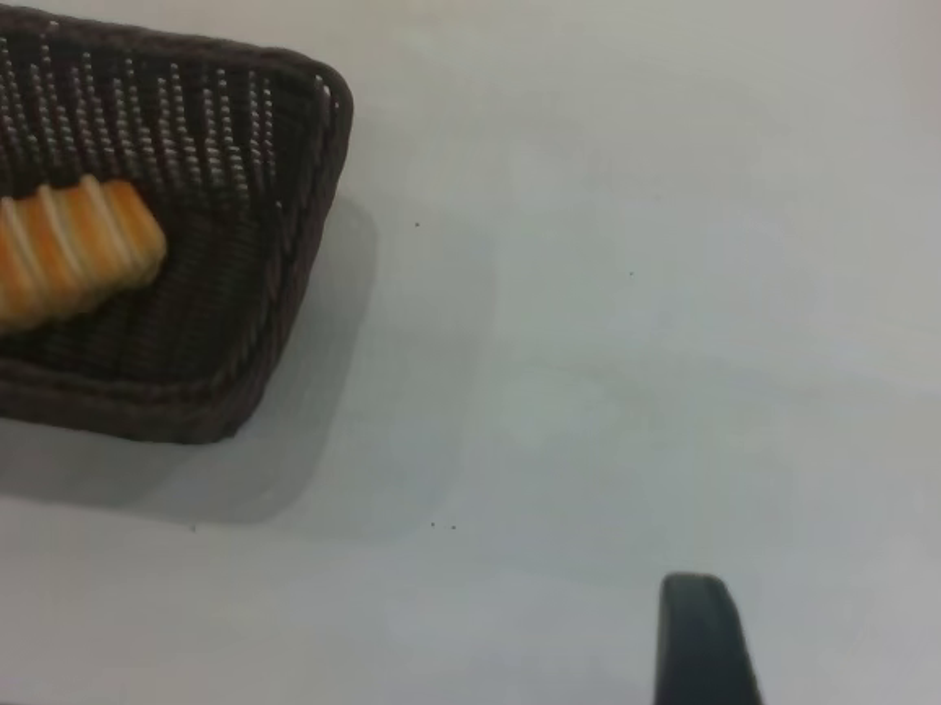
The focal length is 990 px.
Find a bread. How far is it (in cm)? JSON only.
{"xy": [85, 243], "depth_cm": 46.0}
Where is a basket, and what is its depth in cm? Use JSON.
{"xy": [225, 131], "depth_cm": 48.2}
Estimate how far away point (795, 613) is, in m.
0.44
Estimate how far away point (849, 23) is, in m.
0.65
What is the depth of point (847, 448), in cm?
48.9
